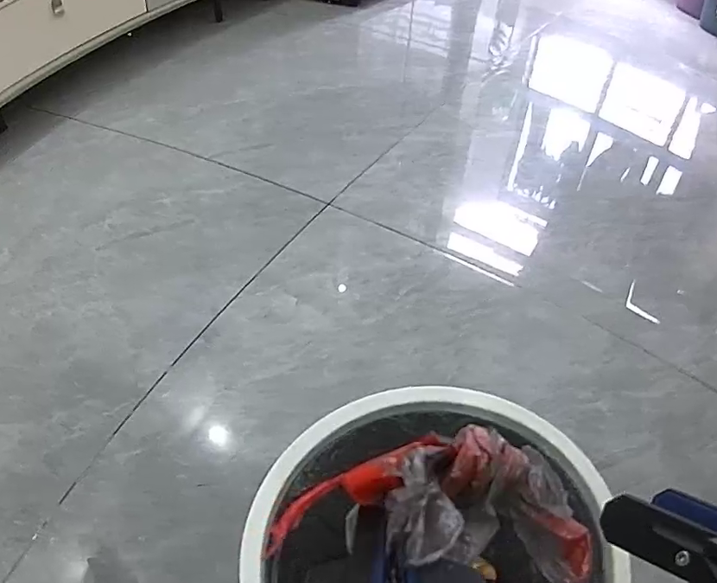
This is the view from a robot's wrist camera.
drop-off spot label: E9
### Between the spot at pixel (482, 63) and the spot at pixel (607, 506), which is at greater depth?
spot at pixel (482, 63)

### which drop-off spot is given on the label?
the drop-off spot is E9.

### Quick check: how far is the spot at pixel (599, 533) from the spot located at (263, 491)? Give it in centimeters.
22.4

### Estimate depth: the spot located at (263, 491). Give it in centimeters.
30.4

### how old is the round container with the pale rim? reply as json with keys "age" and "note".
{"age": null, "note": "can't tell its age from a photo"}

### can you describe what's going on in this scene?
a round container with a pale rim sits at the bottom of the view, with crumpled red and clear plastic inside it. around it is a shiny grey tiled floor with bright light reflecting off it, and part of a pale piece of furniture shows at the top left. a dark gripper part pokes in at the lower right.

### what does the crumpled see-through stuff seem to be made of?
thin plastic

